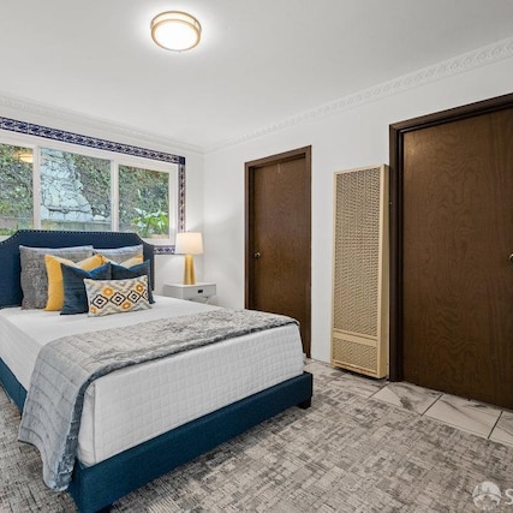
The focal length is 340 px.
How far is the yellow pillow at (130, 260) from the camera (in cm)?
334.1
